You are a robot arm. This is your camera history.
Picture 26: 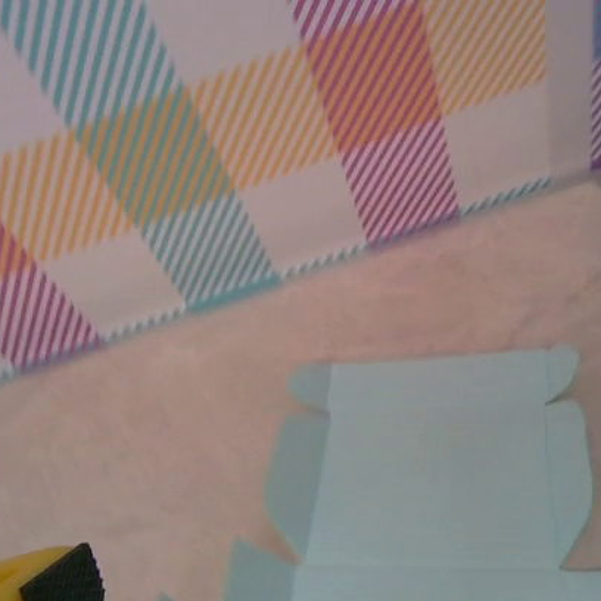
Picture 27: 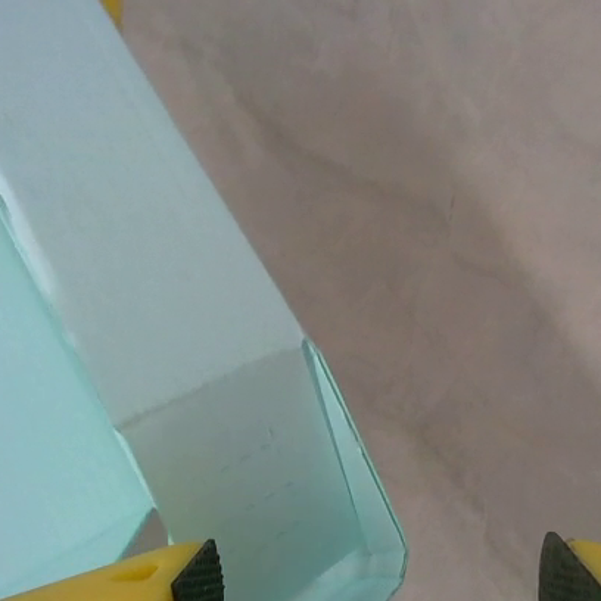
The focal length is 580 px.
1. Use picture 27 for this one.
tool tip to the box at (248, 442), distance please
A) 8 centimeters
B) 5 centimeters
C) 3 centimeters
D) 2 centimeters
C)
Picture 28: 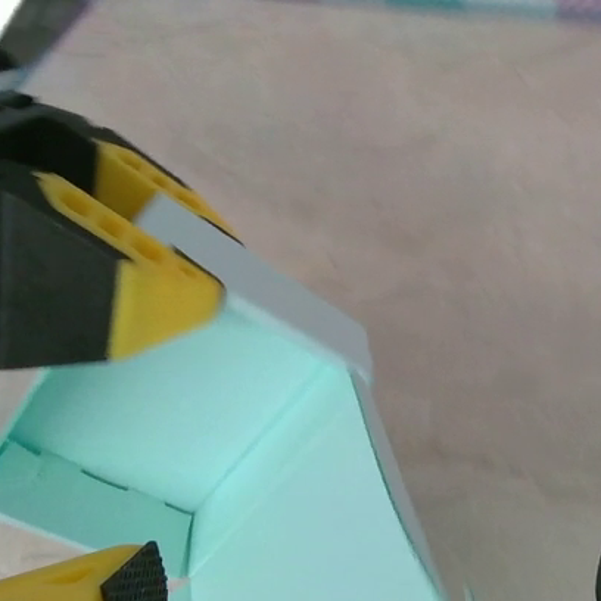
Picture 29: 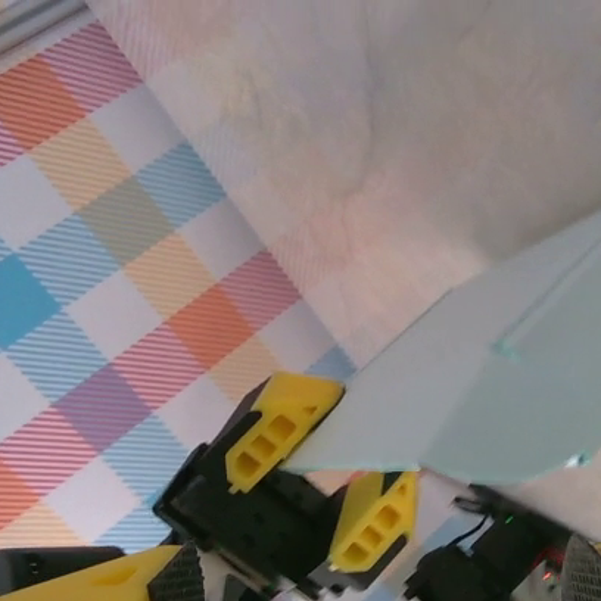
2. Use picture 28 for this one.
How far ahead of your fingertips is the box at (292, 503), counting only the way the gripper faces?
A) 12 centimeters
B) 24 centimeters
A)
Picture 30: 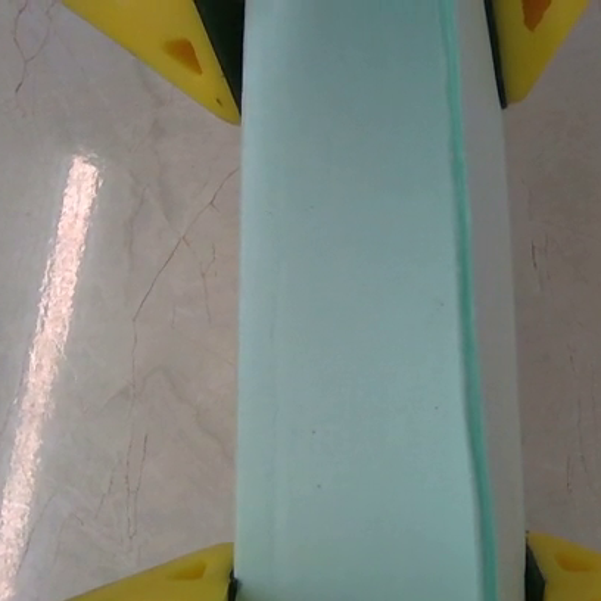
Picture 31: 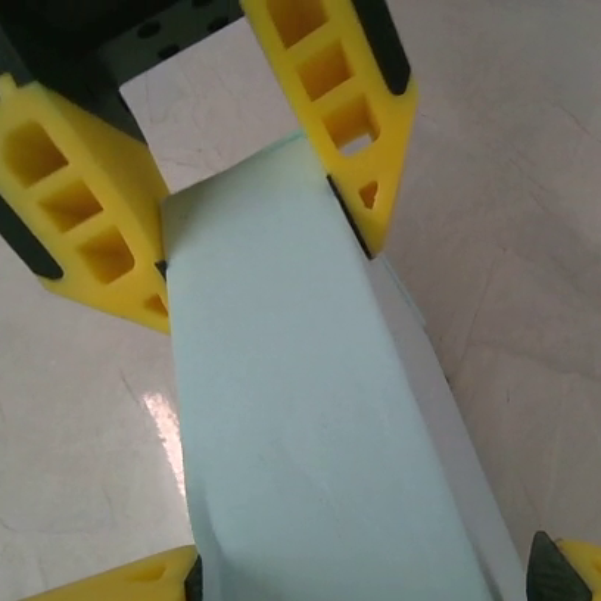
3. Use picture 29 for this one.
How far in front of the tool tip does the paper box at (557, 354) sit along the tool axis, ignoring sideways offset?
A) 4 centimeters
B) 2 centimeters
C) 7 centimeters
C)
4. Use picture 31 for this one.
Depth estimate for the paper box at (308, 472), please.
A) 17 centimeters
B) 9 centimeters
B)
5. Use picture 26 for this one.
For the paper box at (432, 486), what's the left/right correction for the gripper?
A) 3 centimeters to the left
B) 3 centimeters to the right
B)
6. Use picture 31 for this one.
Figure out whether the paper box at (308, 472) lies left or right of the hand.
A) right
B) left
B)
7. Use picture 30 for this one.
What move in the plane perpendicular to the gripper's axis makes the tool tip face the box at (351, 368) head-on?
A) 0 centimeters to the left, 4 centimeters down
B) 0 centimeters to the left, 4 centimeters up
B)
